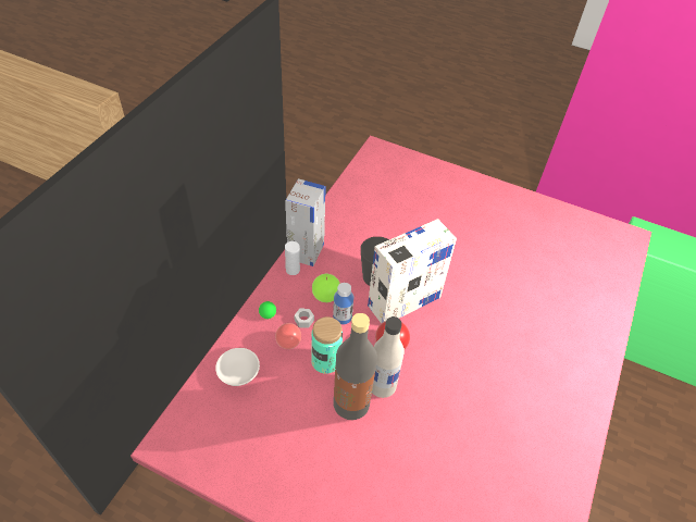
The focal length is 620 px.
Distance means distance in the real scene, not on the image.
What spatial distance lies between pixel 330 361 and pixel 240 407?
20.4 cm

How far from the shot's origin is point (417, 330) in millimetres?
1406

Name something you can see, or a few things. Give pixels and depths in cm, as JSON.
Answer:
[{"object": "bottle", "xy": [355, 371], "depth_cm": 111.1}, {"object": "bowl", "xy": [237, 367], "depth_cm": 131.8}, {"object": "ball", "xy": [288, 336], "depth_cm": 131.7}, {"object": "cylinder", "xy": [293, 258], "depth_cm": 144.2}]

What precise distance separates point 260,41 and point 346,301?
0.791 meters

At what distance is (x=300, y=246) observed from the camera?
1469 millimetres

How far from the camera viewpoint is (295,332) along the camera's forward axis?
1325mm

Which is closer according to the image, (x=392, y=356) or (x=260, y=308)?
(x=392, y=356)

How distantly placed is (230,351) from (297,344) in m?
0.144

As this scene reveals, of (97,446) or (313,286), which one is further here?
(97,446)

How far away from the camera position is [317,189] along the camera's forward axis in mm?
1395

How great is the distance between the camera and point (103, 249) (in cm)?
137.9

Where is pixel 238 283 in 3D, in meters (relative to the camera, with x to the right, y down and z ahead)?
(-0.378, 0.077, 2.135)

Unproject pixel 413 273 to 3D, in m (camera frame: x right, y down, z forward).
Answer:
(0.140, 0.027, 1.312)

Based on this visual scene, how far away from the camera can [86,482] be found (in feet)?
5.529

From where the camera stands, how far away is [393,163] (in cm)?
177.2

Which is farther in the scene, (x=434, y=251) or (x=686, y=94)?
(x=686, y=94)

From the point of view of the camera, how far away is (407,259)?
1.261m

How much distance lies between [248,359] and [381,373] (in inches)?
11.75
